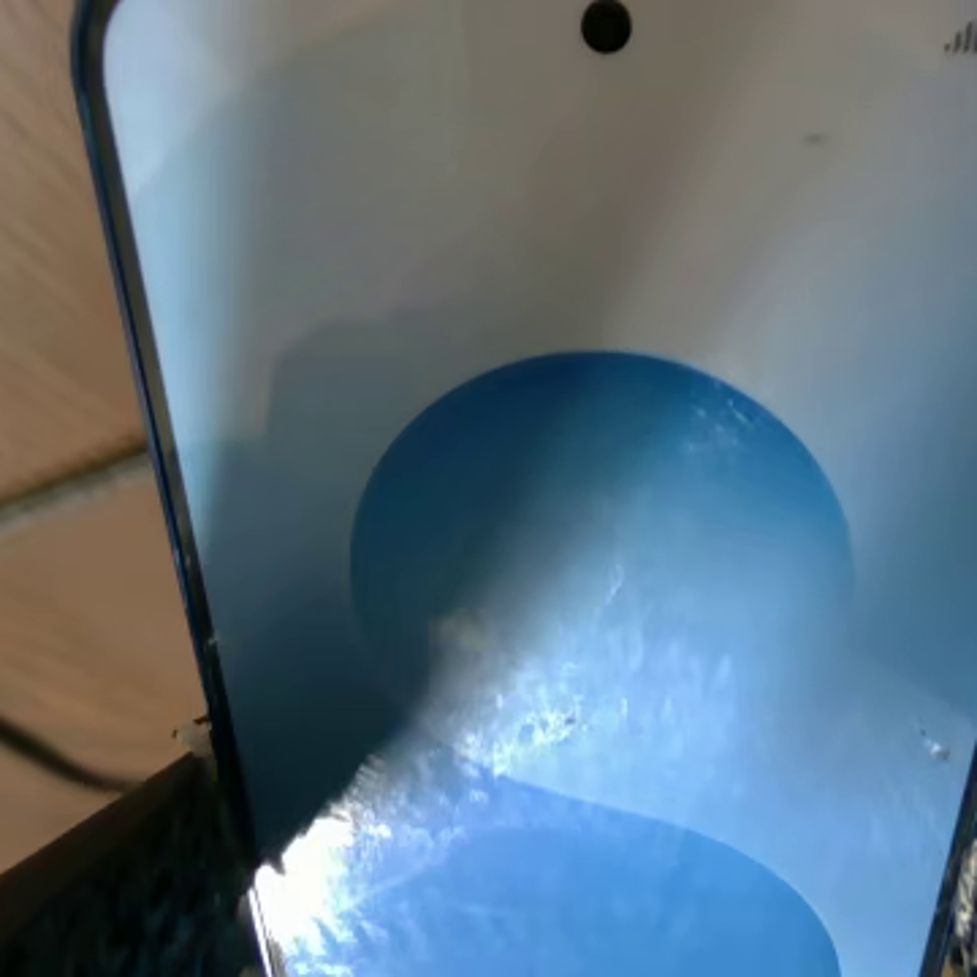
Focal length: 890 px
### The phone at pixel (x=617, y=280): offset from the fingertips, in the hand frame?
0.002 m to the right / 0.058 m up / 0.006 m back

